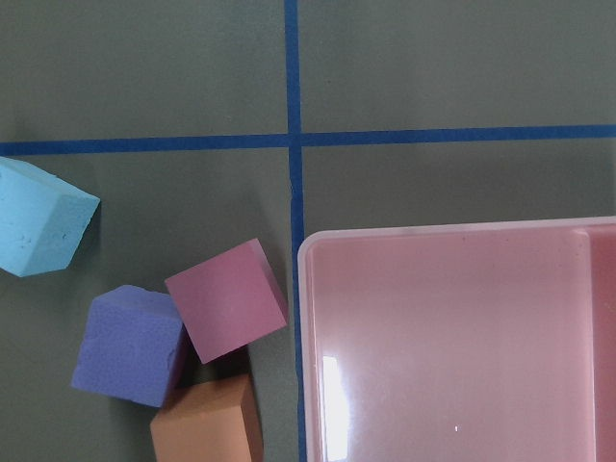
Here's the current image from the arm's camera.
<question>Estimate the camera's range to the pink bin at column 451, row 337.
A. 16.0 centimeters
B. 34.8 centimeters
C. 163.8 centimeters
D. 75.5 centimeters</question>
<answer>B</answer>
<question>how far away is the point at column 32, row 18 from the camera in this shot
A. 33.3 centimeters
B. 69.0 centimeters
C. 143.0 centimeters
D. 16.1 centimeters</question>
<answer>A</answer>
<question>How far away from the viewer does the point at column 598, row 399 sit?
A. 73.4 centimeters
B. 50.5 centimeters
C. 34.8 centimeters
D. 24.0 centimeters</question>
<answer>C</answer>
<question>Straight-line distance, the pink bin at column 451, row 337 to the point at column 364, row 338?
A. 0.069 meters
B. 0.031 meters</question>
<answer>A</answer>
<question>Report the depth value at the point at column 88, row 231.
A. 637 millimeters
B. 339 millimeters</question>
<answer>B</answer>
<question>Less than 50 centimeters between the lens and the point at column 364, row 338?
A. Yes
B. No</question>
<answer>A</answer>
